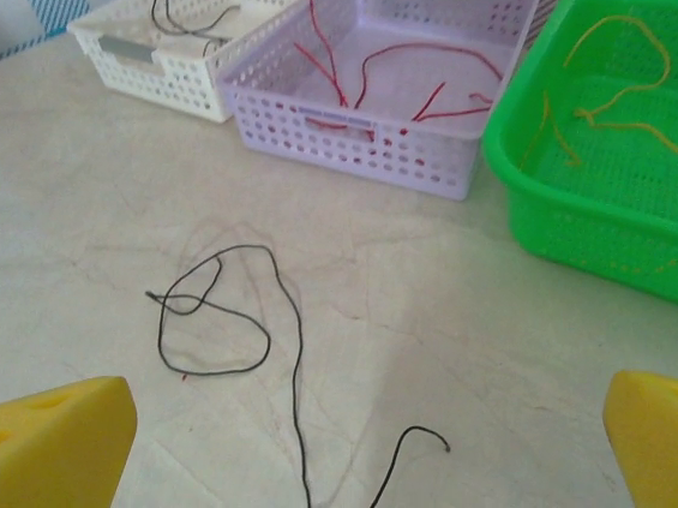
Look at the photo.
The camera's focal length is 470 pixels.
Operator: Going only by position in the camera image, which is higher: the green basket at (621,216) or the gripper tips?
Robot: The green basket at (621,216) is higher in the camera image.
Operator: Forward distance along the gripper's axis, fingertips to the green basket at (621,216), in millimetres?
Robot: 184 millimetres along the approach axis.
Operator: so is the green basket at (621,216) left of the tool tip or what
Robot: no
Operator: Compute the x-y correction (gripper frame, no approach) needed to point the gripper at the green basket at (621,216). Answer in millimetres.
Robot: Shift 153 millimetres right and 48 millimetres down.
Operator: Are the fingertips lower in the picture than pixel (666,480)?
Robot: No.
